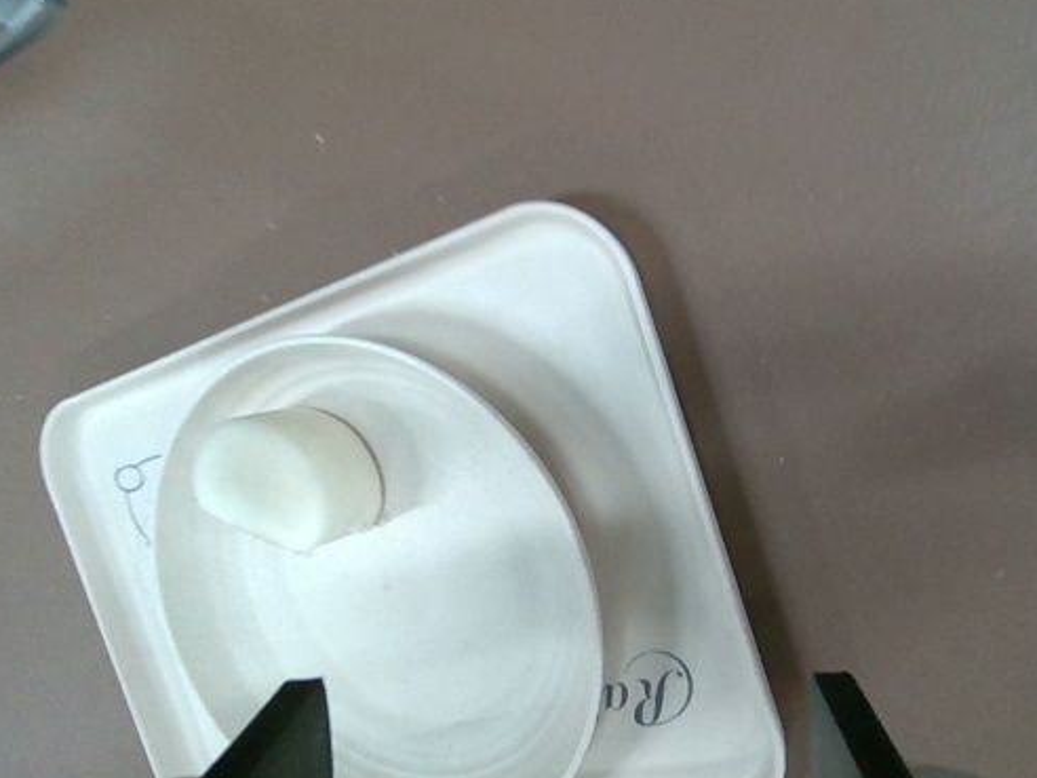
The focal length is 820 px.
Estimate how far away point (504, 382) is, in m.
0.29
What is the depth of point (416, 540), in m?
0.31
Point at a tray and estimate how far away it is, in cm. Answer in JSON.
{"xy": [662, 496], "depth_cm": 27.3}
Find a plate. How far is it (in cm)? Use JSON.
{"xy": [407, 620], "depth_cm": 32.3}
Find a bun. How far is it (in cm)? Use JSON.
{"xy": [287, 473], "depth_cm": 29.2}
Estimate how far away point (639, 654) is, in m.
0.29
